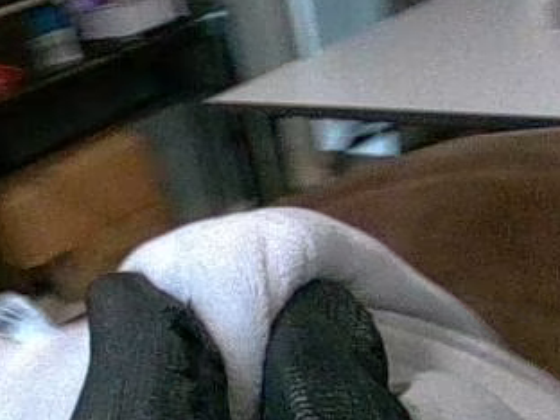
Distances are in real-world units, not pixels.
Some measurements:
I'd like to know the distance between pixel x=329, y=103 and pixel x=239, y=250. 87.4 centimetres.
I'd like to know the distance between pixel x=370, y=402 and pixel x=494, y=358. 6.4 centimetres.
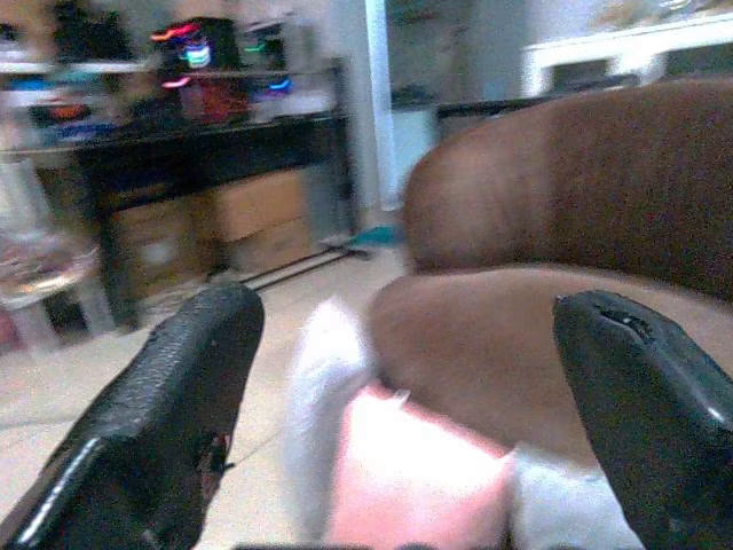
I'd like to know the distance between pixel x=568, y=240 and pixel x=460, y=177. 25.7 centimetres.
I'd like to know the distance between pixel x=174, y=342 and pixel x=570, y=152. 101.8 centimetres.
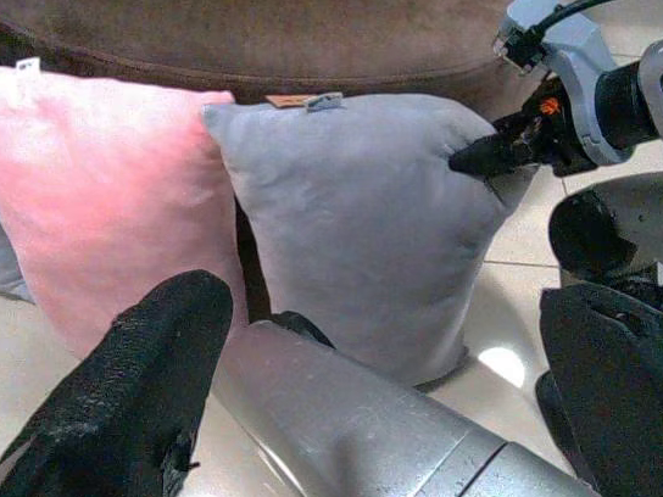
I'd like to know the distance between pixel x=73, y=313 and pixel x=254, y=380. 35.4 centimetres.
I'd like to know the distance between pixel x=218, y=116 and pixel x=658, y=479. 38.3 centimetres.
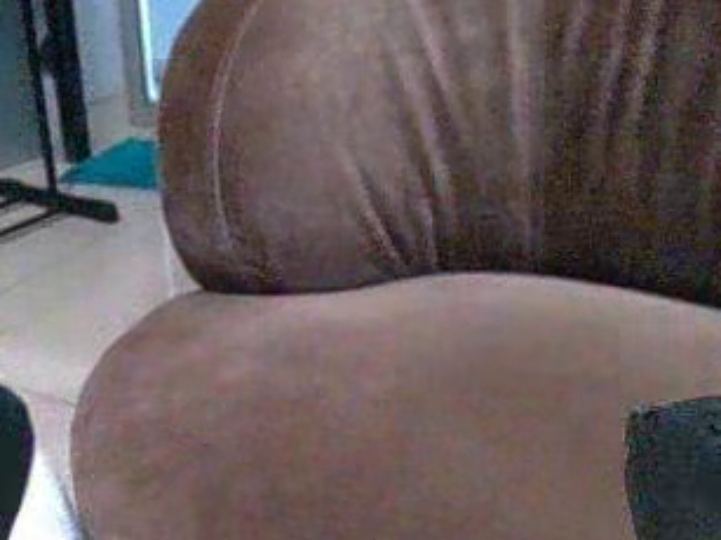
I'd like to know the distance between pixel x=416, y=113 and pixel x=600, y=172. 15.6 centimetres.
I'd like to know the distance between pixel x=97, y=470 and pixel x=221, y=402. 9.3 centimetres.
